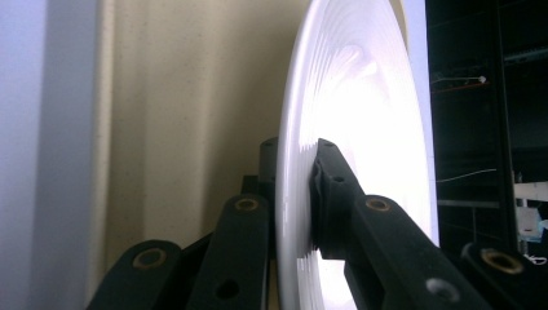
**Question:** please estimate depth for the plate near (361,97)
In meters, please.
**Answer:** Looks like 0.181 m.

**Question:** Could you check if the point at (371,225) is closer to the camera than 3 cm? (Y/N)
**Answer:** N

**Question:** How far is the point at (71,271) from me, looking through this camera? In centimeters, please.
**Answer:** 7.1 cm.

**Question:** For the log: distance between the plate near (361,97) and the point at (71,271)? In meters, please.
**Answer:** My estimate is 0.168 m.

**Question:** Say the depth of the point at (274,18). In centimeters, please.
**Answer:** It's about 14.0 cm away.

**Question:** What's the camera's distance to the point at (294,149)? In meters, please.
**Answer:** 0.075 m from the camera.

